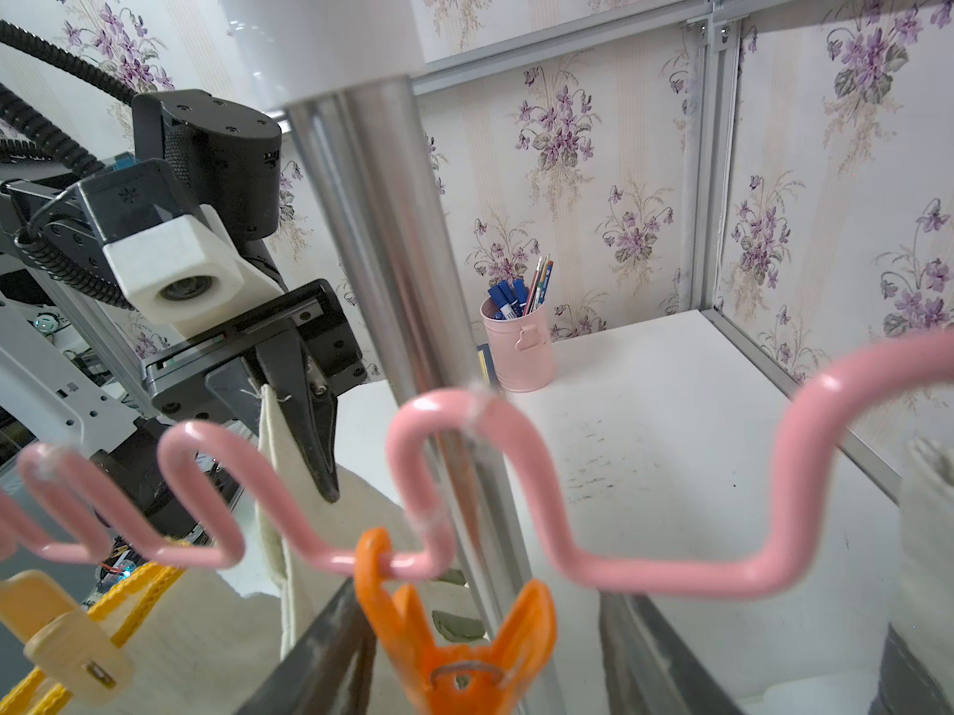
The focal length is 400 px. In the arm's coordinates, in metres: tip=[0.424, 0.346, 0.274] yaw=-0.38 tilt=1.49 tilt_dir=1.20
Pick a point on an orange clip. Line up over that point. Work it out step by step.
Orange clip: at (457, 650)
Spot straight below the gripper: (484, 584)
Offset right in the image ~ -0.007 m
Offset up in the image ~ -0.010 m
Image right, in the arm's axes = (cos(yaw), sin(yaw)) = (cos(-0.38), sin(-0.38)) = (0.929, -0.371)
Image up, in the arm's axes = (-sin(yaw), cos(yaw)) = (0.371, 0.929)
Move = offset right * image right + offset up * image up = -0.007 * (0.929, -0.371) + (-0.010) * (0.371, 0.929) = (-0.010, -0.007) m
Target = tip + move = (0.424, 0.346) + (-0.010, -0.007) = (0.414, 0.339) m
Length of the move = sqrt((-0.010)**2 + (-0.007)**2) = 0.012 m
Lined up to begin with (within 0.02 m)? 0.012 < 0.02, so yes
